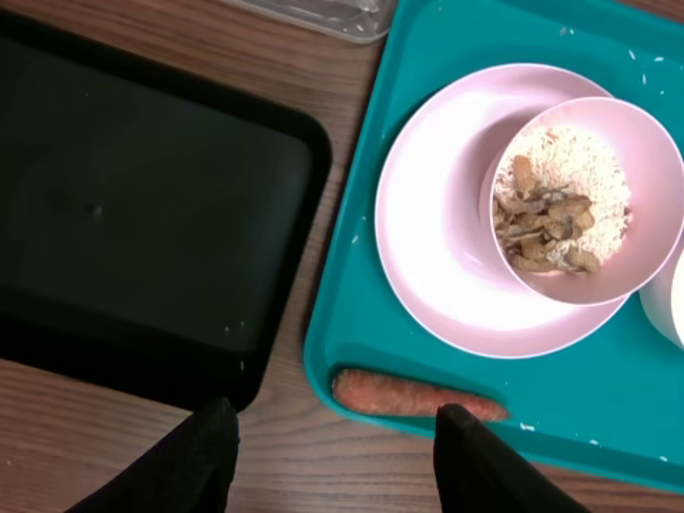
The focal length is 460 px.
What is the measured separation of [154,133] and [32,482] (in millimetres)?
253

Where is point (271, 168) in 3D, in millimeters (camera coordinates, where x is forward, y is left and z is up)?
(298, 45, 56)

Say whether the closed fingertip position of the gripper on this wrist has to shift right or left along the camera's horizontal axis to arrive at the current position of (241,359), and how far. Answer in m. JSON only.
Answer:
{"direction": "left", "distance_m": 0.066}

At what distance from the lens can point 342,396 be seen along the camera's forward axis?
29.6cm

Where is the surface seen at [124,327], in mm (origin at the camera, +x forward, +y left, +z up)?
(303, 144, -47)

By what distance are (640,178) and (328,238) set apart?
7.74 inches

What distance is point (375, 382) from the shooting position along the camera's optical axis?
298 millimetres

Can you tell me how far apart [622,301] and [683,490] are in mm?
161

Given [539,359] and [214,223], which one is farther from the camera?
[539,359]

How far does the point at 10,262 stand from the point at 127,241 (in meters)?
0.08

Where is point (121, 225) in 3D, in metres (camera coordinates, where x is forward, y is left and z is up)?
(0.295, 0.141, 0.020)

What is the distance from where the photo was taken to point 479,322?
31.1 centimetres

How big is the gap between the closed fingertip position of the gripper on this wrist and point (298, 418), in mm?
242

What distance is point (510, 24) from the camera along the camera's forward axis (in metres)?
0.30

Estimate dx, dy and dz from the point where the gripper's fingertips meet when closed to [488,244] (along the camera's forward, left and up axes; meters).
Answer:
(0.192, -0.092, 0.042)

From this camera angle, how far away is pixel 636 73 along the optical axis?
0.31m

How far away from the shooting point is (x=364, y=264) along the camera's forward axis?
0.31 meters

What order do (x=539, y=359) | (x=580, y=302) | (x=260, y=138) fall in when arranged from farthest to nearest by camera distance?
1. (x=539, y=359)
2. (x=260, y=138)
3. (x=580, y=302)

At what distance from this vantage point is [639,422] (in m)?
0.34

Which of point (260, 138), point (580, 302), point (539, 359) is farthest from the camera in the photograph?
point (539, 359)

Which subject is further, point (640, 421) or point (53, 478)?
point (640, 421)

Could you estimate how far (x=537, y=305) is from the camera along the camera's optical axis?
314 millimetres

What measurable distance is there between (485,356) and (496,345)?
0.02 meters

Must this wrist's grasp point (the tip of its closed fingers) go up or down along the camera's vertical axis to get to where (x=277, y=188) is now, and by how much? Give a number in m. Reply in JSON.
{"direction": "up", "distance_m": 0.078}

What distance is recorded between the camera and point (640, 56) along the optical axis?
30.8cm

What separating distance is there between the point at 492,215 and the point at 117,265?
0.24m

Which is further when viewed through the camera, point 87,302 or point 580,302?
point 87,302
